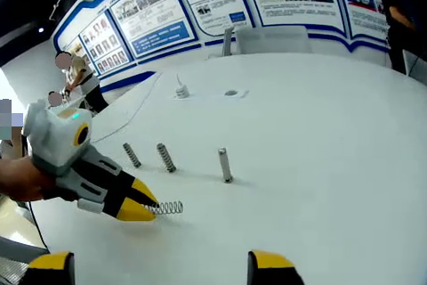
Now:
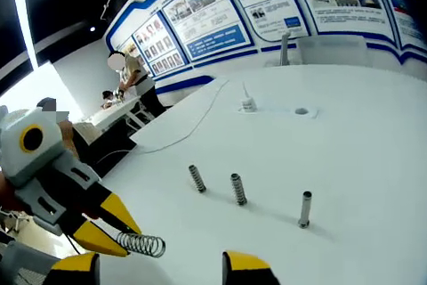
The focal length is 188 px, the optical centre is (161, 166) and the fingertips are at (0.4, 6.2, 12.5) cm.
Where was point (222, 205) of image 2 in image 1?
[154, 174]
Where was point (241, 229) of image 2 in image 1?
[171, 190]
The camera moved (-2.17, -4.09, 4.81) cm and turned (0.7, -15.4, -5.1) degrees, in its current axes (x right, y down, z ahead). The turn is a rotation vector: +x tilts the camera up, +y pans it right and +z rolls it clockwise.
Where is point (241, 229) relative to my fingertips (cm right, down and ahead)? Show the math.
Match in image 1: (171, 190)
Lens distortion: too large to triangulate
Estimated depth ~ 23.9 cm
Right of the camera ~ 11.3 cm
Down from the camera ~ 8.9 cm
From the fingertips = (right, down, depth) - fingertips = (11.3, 8.9, 23.9) - (0.4, 6.2, 12.5) = (10.9, 2.7, 11.4) cm
Is that point where the fingertips would close? no
